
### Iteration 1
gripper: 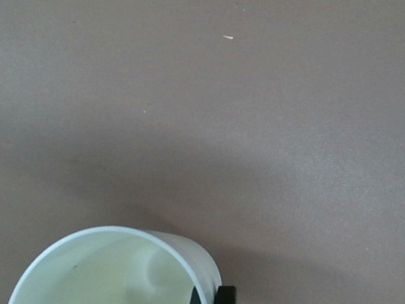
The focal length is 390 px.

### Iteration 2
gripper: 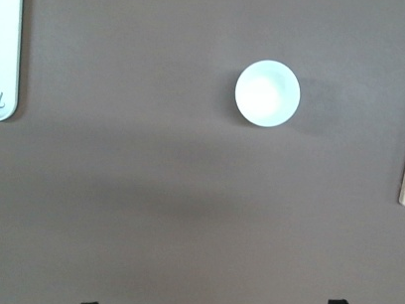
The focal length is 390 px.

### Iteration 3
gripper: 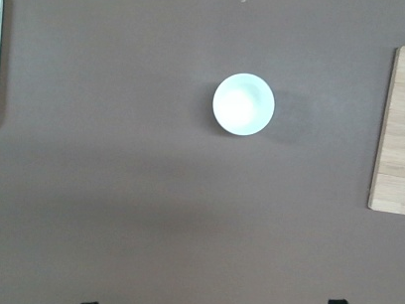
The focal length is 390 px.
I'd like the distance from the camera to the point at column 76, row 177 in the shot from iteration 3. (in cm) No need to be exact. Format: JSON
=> {"value_cm": 59}
